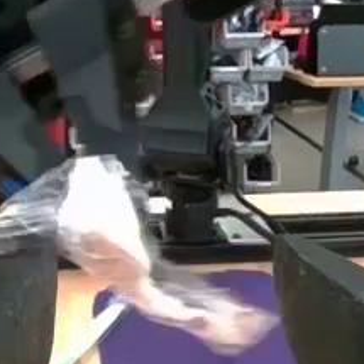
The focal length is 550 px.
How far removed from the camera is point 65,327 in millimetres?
460

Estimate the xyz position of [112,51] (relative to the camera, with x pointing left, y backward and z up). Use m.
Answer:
(0.020, -0.152, 0.037)

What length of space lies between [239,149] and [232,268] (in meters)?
1.708

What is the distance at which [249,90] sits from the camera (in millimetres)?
2155

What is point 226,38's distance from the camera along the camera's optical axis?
2.080 meters

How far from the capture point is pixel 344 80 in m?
2.097

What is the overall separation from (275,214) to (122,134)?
0.541m

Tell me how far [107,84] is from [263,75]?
2056 millimetres

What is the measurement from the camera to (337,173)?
2666mm

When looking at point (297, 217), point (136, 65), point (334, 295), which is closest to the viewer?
point (334, 295)

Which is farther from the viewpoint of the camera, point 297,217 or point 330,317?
point 297,217

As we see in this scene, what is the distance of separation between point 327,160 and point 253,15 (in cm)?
86.5

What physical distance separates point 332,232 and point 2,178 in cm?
49.9

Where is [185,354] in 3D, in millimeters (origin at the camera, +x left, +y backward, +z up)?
(-1, -435, -134)

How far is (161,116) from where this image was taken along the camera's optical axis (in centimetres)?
52.8

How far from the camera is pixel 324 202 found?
721 millimetres

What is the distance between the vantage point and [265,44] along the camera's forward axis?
83.71 inches

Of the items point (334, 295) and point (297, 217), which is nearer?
point (334, 295)

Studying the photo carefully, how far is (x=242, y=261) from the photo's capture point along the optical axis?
0.579 metres

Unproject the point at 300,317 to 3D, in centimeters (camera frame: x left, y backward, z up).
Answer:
(-2.0, -9.7, -2.3)

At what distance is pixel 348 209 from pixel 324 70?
1.546 meters

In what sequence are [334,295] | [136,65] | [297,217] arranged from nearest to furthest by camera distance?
[334,295] < [136,65] < [297,217]
